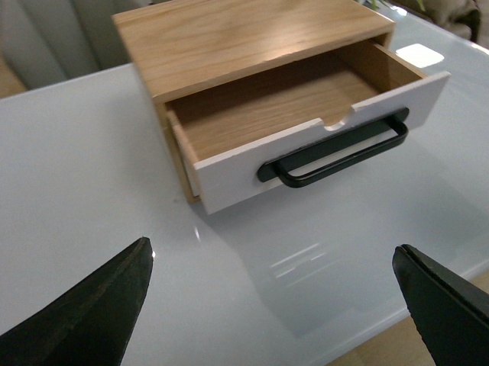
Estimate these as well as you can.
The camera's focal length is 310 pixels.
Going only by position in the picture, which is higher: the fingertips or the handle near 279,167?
the handle near 279,167
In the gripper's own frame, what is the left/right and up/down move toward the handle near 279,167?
right: 28 millimetres / down: 70 millimetres
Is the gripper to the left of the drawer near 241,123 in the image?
nope
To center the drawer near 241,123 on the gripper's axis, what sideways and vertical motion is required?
left: 11 millimetres / down: 59 millimetres
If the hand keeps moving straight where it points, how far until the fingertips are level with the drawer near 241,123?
313 millimetres
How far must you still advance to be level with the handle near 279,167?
206 millimetres
